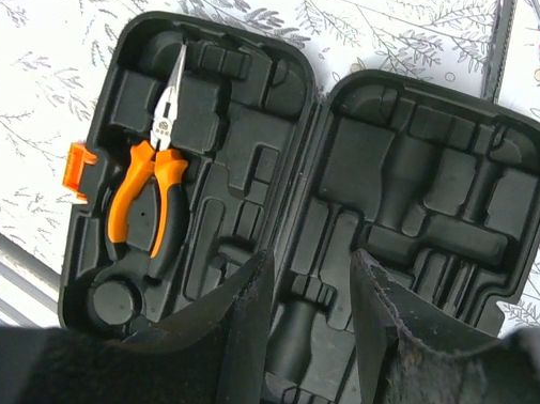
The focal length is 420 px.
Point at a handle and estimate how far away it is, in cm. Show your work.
Pixel: (141, 167)
Edges: (113, 241), (148, 142)
Apparent size = sqrt((148 - 113)**2 + (241 - 142)**2) = 105 px
Physical size ~ 7.7 cm
Distance from the camera = focal length * physical size / apparent size = 420 * 7.7 / 105 = 30.8 cm
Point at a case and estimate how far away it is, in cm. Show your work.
Pixel: (427, 175)
Edges: (79, 171), (500, 311)
Apparent size = sqrt((500 - 79)**2 + (311 - 171)**2) = 444 px
Physical size ~ 29.5 cm
Distance from the camera = focal length * physical size / apparent size = 420 * 29.5 / 444 = 27.9 cm
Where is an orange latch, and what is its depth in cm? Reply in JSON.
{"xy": [72, 172], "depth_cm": 32.6}
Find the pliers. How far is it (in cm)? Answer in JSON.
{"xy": [167, 167], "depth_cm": 28.7}
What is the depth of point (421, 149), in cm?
27.0
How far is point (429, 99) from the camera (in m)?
0.255
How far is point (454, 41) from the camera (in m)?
0.270
